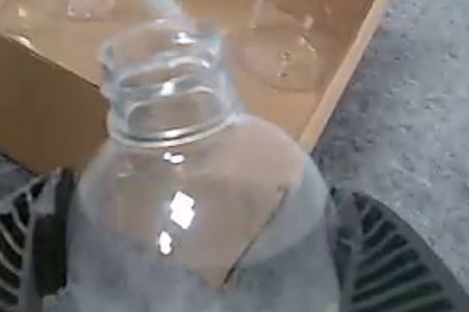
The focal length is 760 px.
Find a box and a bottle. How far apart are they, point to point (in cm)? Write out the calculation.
Box: pixel (33, 102), depth ≈ 23.2 cm
Bottle: pixel (203, 277), depth ≈ 11.4 cm
Gap across the image ≈ 5.4 cm
Depth gap = 23.2 − 11.4 = 11.8 cm
Distance = √(gap across the image² + depth gap²) = √(5.4² + 11.8²) = 13.0 cm
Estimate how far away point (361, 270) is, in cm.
10.4
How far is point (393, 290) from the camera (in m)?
0.10
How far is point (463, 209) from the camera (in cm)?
29.6
